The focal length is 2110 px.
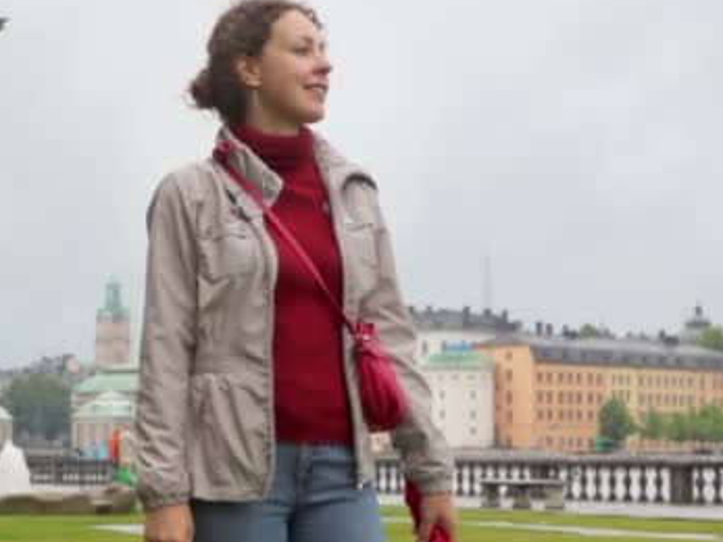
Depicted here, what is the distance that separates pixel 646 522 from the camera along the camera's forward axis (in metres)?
29.9

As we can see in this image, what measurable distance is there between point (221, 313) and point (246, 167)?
0.40 metres

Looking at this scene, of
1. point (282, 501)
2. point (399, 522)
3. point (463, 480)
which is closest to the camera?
point (282, 501)

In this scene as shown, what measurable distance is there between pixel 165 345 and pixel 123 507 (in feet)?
93.3

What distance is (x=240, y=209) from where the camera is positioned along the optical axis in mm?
4961

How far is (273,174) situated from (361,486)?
2.55 ft

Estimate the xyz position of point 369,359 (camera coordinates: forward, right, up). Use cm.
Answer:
(491, 2, -21)

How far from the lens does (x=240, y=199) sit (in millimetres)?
4976

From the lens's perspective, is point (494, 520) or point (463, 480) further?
point (463, 480)

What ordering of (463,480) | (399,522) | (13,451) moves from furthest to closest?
(463,480) → (13,451) → (399,522)

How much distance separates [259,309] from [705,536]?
20.9 meters

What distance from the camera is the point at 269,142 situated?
5.14 metres

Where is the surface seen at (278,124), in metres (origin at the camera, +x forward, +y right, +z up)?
(5.21, -0.21, 0.36)

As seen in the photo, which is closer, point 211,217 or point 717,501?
point 211,217

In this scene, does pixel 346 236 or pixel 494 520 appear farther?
pixel 494 520

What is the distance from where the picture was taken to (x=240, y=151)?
5080mm

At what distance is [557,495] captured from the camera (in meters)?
37.4

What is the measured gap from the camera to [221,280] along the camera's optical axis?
16.0 ft

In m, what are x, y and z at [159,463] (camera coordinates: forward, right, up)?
(4.72, -0.45, -0.43)

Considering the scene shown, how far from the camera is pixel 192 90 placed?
17.5ft

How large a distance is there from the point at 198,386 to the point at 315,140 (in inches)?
29.2

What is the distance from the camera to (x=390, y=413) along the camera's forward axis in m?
4.93

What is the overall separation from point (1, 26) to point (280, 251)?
1603 inches
